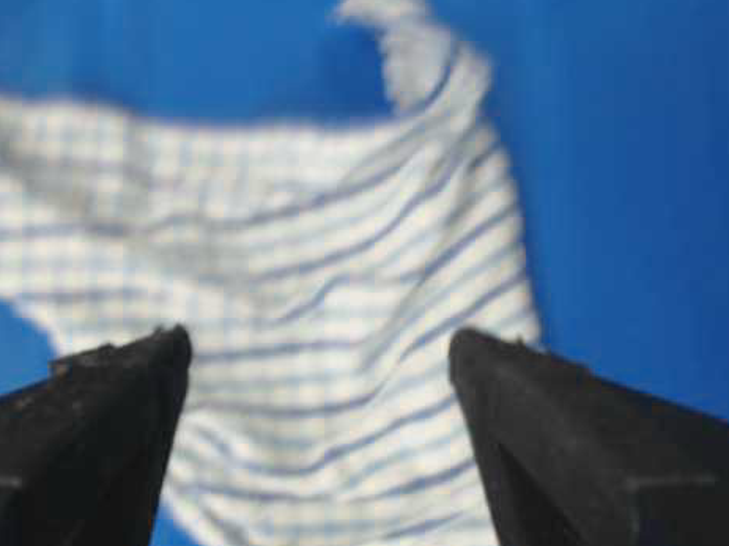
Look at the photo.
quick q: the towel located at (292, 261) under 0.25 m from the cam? No.
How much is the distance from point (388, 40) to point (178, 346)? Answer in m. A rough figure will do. 0.34
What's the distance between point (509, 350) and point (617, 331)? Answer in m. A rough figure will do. 0.32
